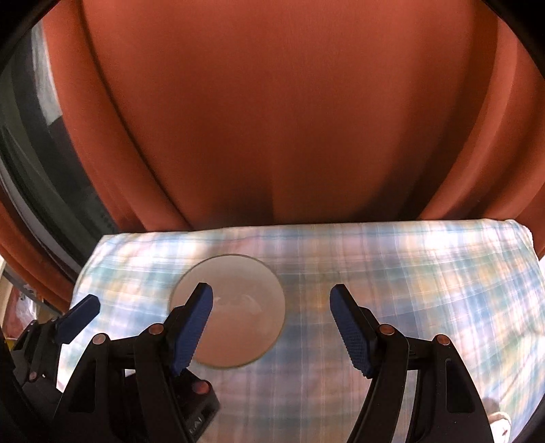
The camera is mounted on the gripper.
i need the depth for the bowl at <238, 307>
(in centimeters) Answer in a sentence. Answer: From the lens, the bowl at <238, 307> is about 21.5 centimetres away.
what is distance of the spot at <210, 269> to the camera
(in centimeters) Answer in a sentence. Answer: The spot at <210, 269> lies at roughly 21.6 centimetres from the camera.
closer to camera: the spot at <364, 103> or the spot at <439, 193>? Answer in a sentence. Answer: Between the spot at <364, 103> and the spot at <439, 193>, the one more in the foreground is the spot at <364, 103>.
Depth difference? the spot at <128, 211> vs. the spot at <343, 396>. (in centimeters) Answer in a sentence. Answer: The extra depth of the spot at <128, 211> over the spot at <343, 396> is 14.8 centimetres.
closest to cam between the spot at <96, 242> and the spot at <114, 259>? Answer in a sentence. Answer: Of the spot at <96, 242> and the spot at <114, 259>, the shallower in depth is the spot at <114, 259>.
